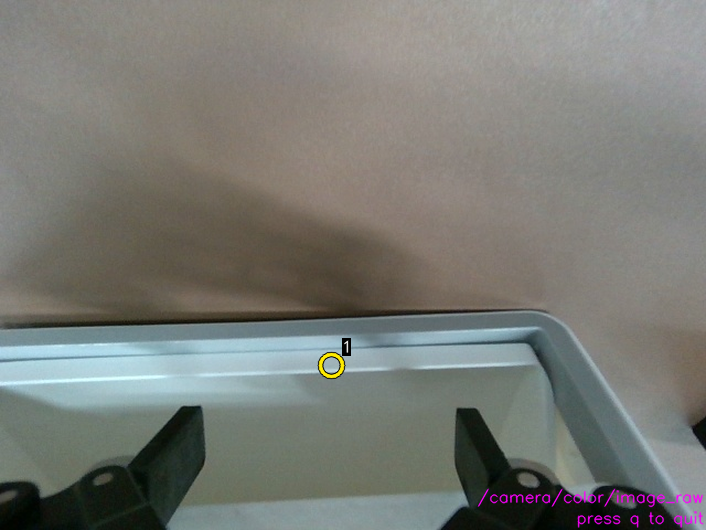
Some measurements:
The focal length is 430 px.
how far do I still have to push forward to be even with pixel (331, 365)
Roughly 22 millimetres.
